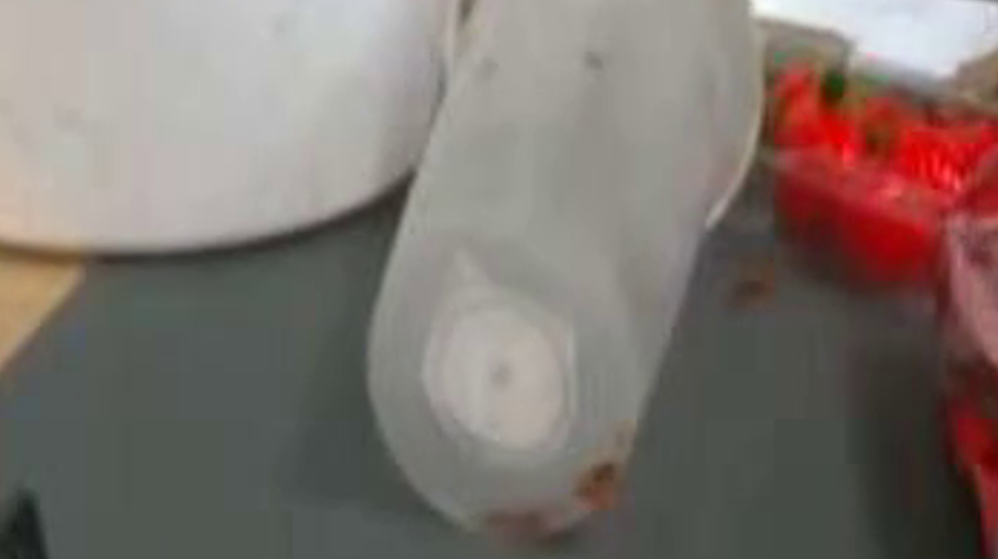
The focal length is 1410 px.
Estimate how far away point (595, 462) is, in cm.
28.6
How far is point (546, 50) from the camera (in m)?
0.317
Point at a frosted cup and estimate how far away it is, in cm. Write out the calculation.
Pixel: (589, 144)
Edge pixels: (421, 161), (700, 238)
Apparent size = sqrt((700 - 421)^2 + (238 - 161)^2) = 289 px
Physical size: about 6.7 cm
Distance = focal length * physical size / apparent size = 1410 * 6.7 / 289 = 32.7 cm
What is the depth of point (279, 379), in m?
0.344
